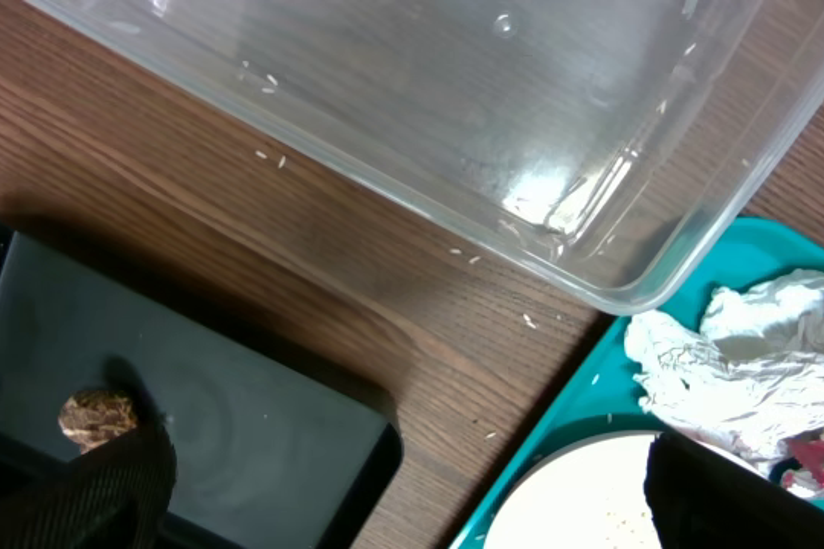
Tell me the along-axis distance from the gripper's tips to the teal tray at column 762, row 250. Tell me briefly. About 17.3 cm, forward only.
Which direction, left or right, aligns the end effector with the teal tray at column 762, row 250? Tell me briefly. The teal tray at column 762, row 250? right.
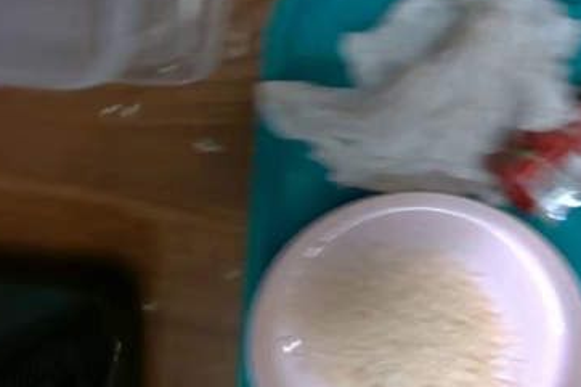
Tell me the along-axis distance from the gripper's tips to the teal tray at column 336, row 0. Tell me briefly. About 21.1 cm, forward only.
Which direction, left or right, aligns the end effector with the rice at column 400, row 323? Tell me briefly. The rice at column 400, row 323? right.
